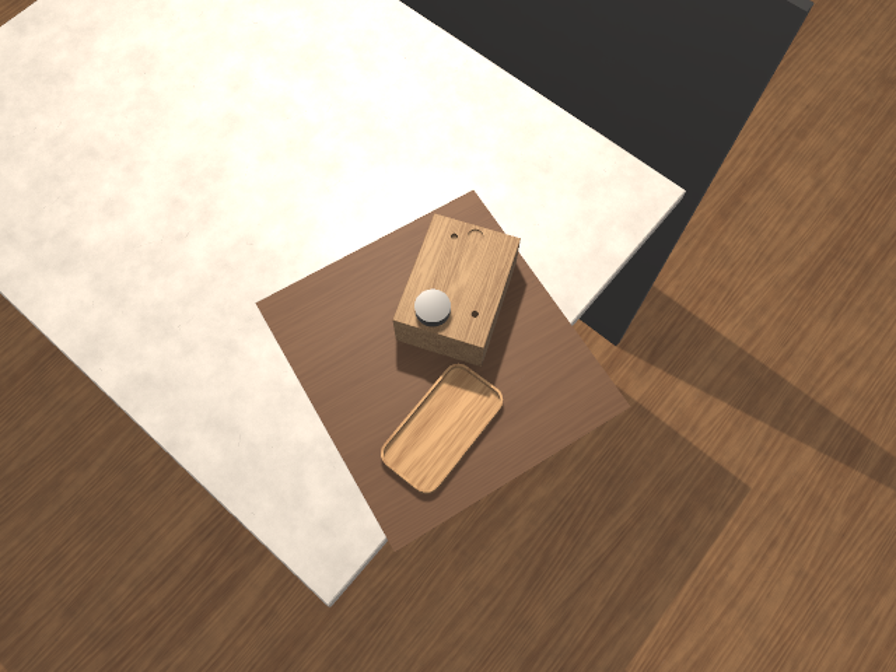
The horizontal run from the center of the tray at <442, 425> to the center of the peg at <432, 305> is 15.5 cm.
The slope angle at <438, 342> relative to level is 90°.
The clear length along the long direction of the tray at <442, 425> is 18.1 cm.
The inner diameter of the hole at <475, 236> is 2.4 cm.
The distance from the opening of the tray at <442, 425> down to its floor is 1.0 cm.
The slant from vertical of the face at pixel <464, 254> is 90°.
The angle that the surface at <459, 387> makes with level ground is 0°.
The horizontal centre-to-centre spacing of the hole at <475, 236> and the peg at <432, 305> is 13.8 cm.
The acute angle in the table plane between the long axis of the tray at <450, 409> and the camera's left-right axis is 52°.
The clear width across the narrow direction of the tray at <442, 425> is 9.2 cm.
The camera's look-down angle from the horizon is 68°.
